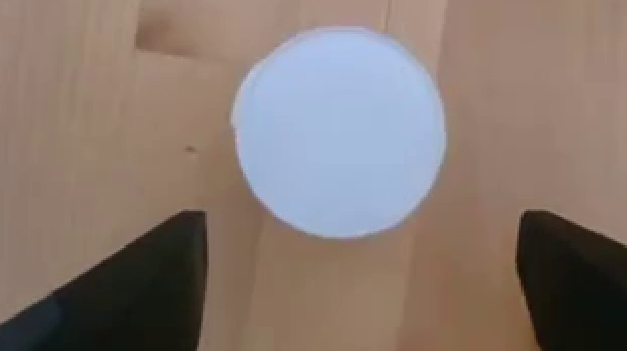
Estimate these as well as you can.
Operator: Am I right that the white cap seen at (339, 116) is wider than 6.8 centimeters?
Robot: Nope
